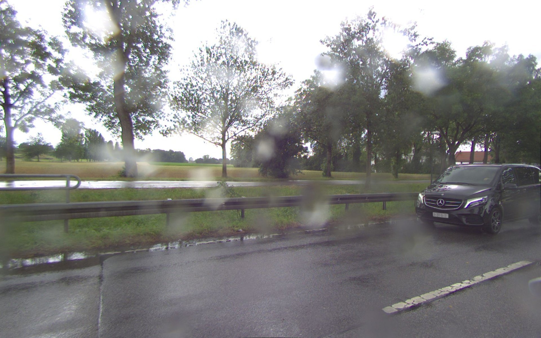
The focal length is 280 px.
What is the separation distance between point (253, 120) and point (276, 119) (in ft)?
16.5

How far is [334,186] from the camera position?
68.0 ft

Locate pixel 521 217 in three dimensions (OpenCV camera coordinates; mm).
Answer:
(7558, 1371, 8430)

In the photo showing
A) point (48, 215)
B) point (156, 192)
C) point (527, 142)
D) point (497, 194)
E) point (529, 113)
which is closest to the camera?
point (48, 215)

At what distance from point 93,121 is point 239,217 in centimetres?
1984

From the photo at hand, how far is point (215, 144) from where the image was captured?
25.3 meters

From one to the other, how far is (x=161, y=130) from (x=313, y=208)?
1566 cm

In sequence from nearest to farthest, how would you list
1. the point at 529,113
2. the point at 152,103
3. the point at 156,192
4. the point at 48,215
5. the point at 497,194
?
1. the point at 48,215
2. the point at 497,194
3. the point at 156,192
4. the point at 152,103
5. the point at 529,113

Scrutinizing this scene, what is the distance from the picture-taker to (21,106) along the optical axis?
19.9m

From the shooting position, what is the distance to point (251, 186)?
1752 centimetres

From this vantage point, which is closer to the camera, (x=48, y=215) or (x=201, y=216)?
(x=48, y=215)

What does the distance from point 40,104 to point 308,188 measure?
1763cm

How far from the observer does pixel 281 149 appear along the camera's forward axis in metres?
28.9

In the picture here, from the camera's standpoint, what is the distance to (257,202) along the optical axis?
7.61 meters

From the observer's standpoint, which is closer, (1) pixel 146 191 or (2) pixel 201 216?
(2) pixel 201 216

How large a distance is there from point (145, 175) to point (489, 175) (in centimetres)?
2211

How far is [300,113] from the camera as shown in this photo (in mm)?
31252

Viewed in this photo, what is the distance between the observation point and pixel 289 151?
28.6m

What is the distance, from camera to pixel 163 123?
892 inches

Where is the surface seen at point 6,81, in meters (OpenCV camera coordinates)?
(-17.08, -5.50, 17.81)

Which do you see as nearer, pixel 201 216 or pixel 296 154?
pixel 201 216

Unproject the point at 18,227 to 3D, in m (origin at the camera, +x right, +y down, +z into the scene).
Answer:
(-5.63, 1.20, 6.15)

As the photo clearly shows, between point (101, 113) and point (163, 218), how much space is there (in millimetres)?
17795
